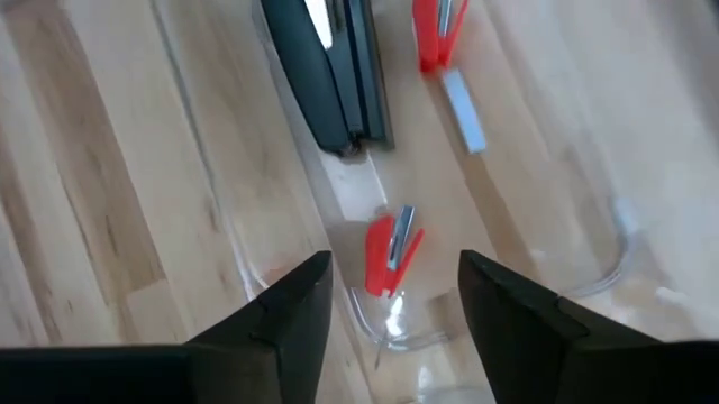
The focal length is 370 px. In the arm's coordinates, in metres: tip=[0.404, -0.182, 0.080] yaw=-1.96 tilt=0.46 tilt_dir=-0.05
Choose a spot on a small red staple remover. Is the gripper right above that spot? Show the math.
Small red staple remover: at (388, 231)
Spot straight below the gripper: (411, 251)
Error right in the image ≈ -0.011 m
Error up in the image ≈ 0.009 m
Image right, in the arm's axes = (cos(yaw), sin(yaw)) = (cos(-1.96), sin(-1.96)) = (-0.379, -0.925)
Image up, in the arm's axes = (-sin(yaw), cos(yaw)) = (0.925, -0.379)
Move = error right × image right + error up × image up = -0.011 × (-0.379, -0.925) + 0.009 × (0.925, -0.379) = (0.012, 0.007) m
New position = tip + move = (0.404, -0.182) + (0.012, 0.007) = (0.416, -0.175) m
Distance to move = √(0.012² + 0.007²) = 0.014 m
Lined up (within 0.02 m)? 0.014 < 0.02, so yes
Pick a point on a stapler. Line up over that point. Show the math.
Stapler: at (320, 31)
Spot straight below the gripper: (411, 251)
Error right in the image ≈ -0.040 m
Error up in the image ≈ 0.101 m
Image right, in the arm's axes = (cos(yaw), sin(yaw)) = (cos(-1.96), sin(-1.96)) = (-0.379, -0.925)
Image up, in the arm's axes = (-sin(yaw), cos(yaw)) = (0.925, -0.379)
Move = error right × image right + error up × image up = -0.040 × (-0.379, -0.925) + 0.101 × (0.925, -0.379) = (0.109, -0.001) m
New position = tip + move = (0.404, -0.182) + (0.109, -0.001) = (0.513, -0.183) m
Distance to move = √(0.109² + (-0.001)²) = 0.109 m
Lined up to begin with (within 0.02 m)? 0.109 ≥ 0.02, so no
